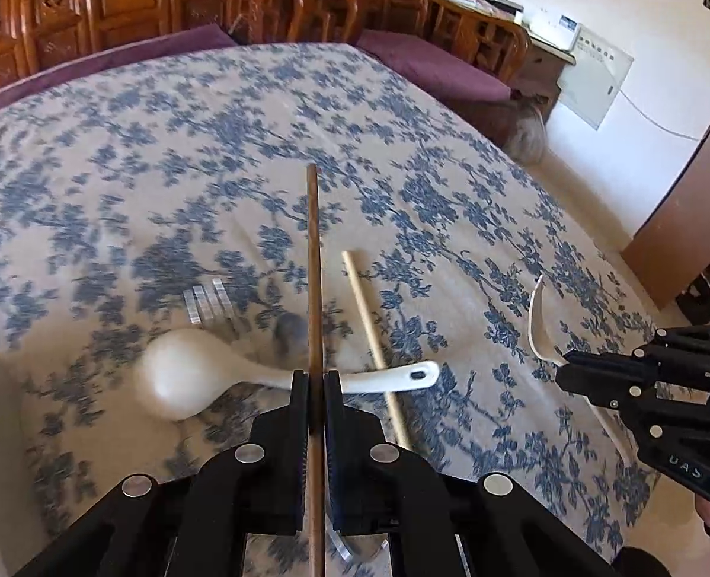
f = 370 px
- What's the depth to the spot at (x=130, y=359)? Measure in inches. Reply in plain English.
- The spot at (x=130, y=359) has a depth from the camera of 7.2 inches.
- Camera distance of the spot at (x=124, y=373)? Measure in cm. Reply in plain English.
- Along the camera's viewing axis, the spot at (x=124, y=373) is 17.6 centimetres out.
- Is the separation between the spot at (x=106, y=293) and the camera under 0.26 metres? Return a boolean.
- true
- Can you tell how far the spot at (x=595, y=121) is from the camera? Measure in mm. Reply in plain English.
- The spot at (x=595, y=121) sits 1304 millimetres from the camera.
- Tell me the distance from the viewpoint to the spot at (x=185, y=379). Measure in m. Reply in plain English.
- The spot at (x=185, y=379) lies at roughly 0.165 metres from the camera.
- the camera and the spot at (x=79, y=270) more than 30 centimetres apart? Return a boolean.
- false
